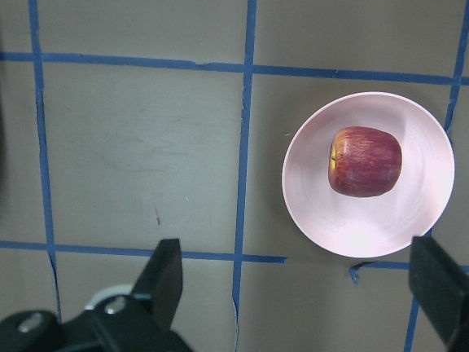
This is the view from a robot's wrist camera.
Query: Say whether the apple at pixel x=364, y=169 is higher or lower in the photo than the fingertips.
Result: Higher.
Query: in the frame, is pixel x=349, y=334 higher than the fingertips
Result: No.
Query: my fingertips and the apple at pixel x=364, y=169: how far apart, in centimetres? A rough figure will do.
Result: 23 cm.
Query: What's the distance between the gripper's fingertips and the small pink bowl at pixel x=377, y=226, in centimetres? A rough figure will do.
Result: 34 cm.
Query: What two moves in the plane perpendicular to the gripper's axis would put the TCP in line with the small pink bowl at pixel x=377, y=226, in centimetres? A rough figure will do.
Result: Right by 12 cm and down by 11 cm.
